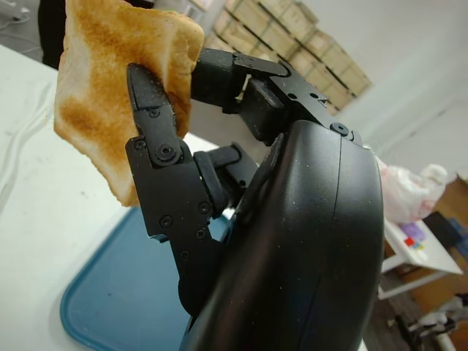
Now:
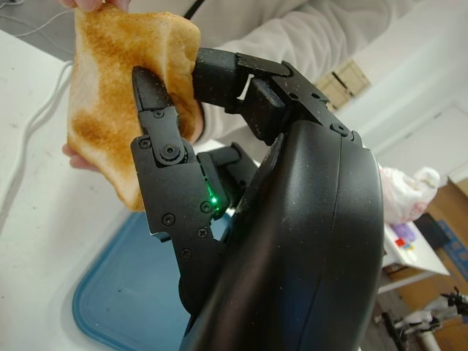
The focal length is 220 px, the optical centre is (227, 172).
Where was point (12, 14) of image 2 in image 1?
[16, 32]
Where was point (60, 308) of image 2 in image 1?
[48, 312]
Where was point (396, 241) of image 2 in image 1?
[405, 241]
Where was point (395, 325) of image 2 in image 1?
[409, 328]
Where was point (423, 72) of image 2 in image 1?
[425, 69]
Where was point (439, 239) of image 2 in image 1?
[451, 238]
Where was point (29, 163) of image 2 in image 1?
[21, 169]
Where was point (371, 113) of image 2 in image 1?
[373, 113]
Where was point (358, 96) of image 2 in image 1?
[360, 96]
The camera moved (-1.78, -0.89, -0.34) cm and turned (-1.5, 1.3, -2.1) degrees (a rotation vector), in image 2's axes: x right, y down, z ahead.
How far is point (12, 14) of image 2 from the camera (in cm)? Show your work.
Same point in image 1: (16, 32)
Lens distortion: too large to triangulate
Depth ≈ 149.2 cm
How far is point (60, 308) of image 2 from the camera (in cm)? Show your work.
Same point in image 1: (48, 312)
Lens distortion: too large to triangulate
Depth ≈ 19.1 cm
